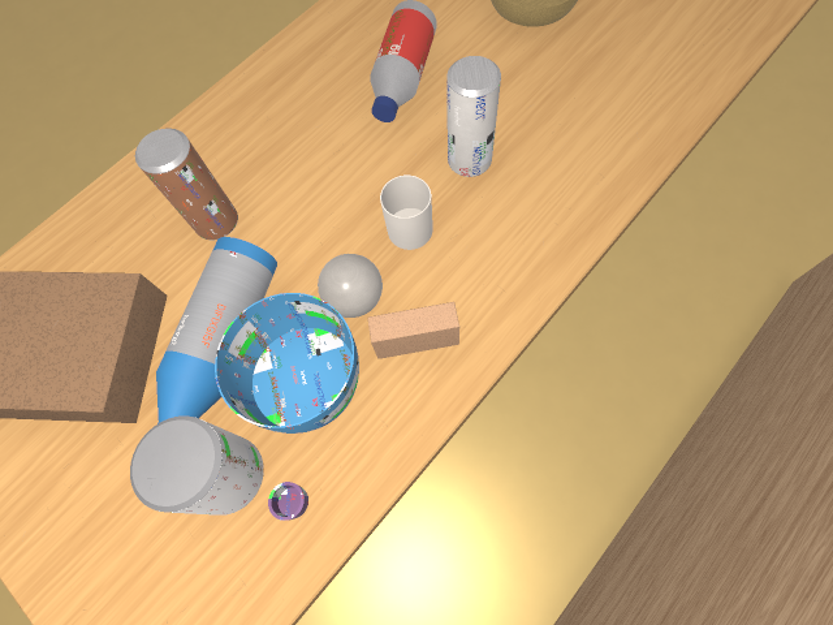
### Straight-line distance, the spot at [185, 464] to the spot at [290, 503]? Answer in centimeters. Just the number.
12.1

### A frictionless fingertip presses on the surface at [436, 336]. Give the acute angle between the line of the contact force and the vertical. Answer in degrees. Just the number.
89

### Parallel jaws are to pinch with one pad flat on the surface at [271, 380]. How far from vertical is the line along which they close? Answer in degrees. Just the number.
0

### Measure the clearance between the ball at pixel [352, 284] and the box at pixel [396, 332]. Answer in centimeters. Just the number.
1.6

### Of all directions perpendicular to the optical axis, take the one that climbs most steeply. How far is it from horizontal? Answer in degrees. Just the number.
22

